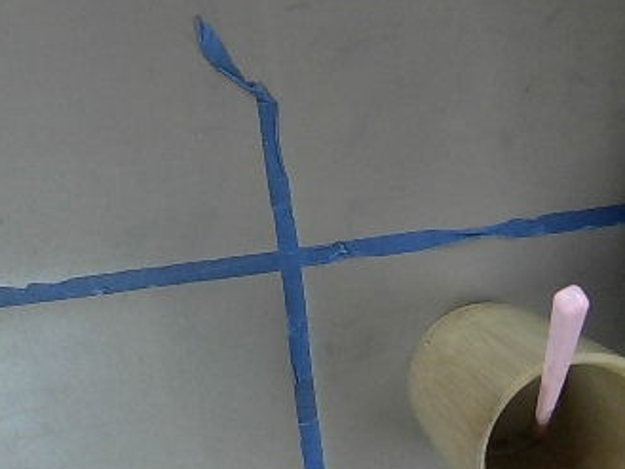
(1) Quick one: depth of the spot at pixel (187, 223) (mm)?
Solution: about 429 millimetres
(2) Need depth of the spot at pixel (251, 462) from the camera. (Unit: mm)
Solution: about 442 millimetres
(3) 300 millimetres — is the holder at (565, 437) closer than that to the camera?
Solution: no
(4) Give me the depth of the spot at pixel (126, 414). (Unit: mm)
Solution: about 435 millimetres
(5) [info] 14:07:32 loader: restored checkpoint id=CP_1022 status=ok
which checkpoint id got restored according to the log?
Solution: CP_1022
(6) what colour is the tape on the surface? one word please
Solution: blue
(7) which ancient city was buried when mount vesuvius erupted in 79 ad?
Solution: pompeii was buried by the eruption, along with nearby towns like herculaneum.
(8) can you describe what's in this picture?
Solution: a grey surface has strips of blue tape on it that cross each other, and the end of one strip is twisted. in the lower right corner there's a tan, wooden-looking cylindrical container with a pink stick-like object poking out of it.
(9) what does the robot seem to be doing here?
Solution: probably putting a stick in a container or taking it out
